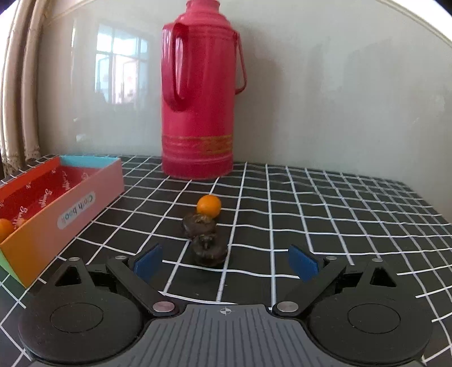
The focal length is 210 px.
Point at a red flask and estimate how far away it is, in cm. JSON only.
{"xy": [200, 45], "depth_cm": 28.7}
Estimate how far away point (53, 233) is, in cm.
17.7
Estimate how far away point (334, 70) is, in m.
0.39
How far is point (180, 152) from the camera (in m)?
0.38
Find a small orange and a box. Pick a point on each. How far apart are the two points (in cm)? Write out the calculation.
Small orange: pixel (209, 204), depth ≈ 26.1 cm
Box: pixel (62, 186), depth ≈ 33.1 cm
Difference in the image plane ≈ 30.7 cm
Depth difference = 33.1 - 26.1 = 7.0 cm
Straight-line distance = √(difference in the image plane² + depth difference²) = √(30.7² + 7.0²) = 31.5 cm
